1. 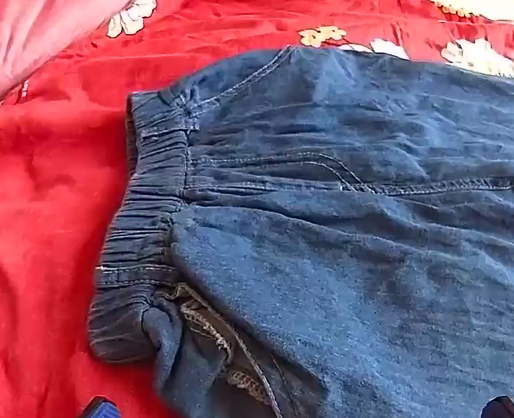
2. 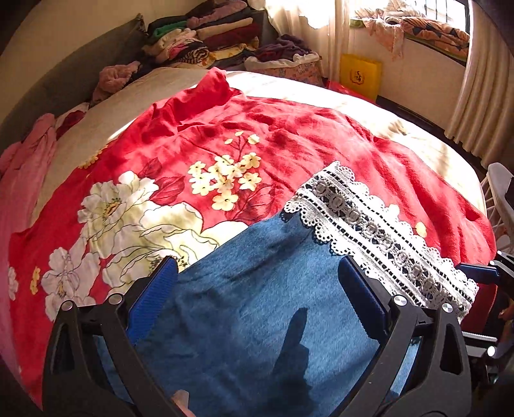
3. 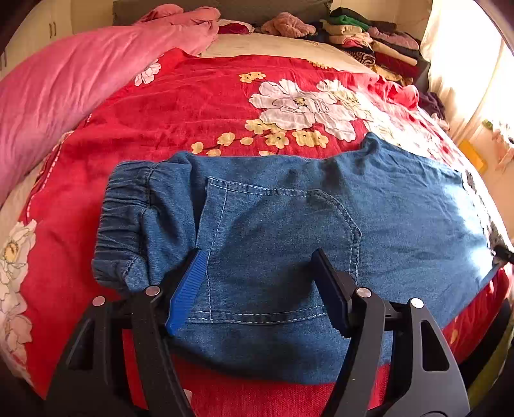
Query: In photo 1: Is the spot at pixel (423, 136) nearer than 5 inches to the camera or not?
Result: No.
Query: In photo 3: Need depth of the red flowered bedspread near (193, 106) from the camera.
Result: 9.1 inches.
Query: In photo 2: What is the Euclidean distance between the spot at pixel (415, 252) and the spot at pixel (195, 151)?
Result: 11.9 inches.
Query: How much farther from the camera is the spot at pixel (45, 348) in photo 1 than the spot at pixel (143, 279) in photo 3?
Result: 4.3 inches.
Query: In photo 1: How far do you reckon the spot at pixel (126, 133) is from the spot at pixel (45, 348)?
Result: 6.8 inches.
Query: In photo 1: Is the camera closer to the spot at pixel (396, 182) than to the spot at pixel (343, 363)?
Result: No.
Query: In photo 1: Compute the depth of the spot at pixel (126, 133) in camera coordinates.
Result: 12.2 inches.
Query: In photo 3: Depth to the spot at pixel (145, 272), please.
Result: 3.1 inches.
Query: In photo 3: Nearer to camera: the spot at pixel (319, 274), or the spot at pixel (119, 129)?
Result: The spot at pixel (319, 274).
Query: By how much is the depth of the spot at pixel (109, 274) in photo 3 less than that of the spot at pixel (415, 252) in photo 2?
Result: 2.0 inches.
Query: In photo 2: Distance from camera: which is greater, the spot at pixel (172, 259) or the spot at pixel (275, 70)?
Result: The spot at pixel (275, 70).
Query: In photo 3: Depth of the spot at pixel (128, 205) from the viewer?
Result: 3.7 inches.
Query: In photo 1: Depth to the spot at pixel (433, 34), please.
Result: 16.9 inches.
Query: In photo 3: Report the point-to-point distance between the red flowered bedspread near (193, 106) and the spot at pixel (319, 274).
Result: 9.7 inches.
